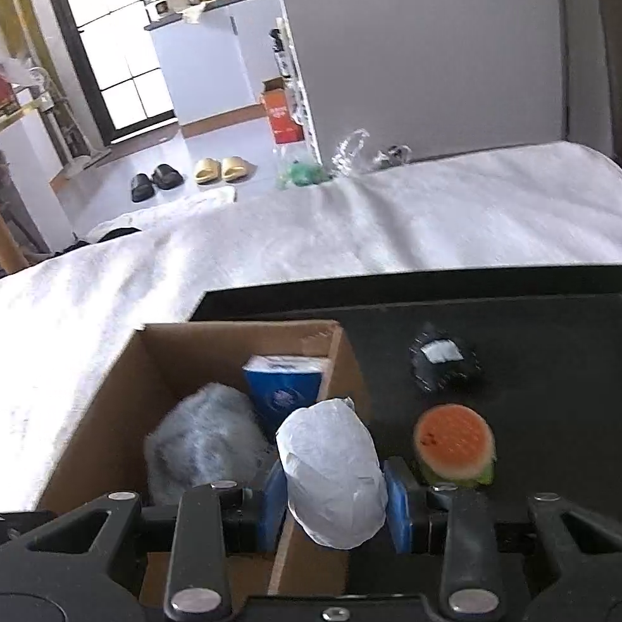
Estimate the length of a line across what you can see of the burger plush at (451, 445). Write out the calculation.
Physical size ≈ 5.2 cm
Edge pixels: (413, 445), (495, 445)
Size in the image = 495 - 413 = 82 px
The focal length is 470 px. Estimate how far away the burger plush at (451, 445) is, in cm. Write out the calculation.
Depth = focal length * physical size / size in the image = 470 * 5.2 / 82 = 29.8 cm
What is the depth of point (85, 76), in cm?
249.9
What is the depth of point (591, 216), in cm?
46.8
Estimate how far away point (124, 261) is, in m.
0.629
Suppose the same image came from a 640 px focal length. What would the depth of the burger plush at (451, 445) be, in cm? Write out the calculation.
Depth = focal length * physical size / size in the image = 640 * 5.2 / 82 = 40.6 cm
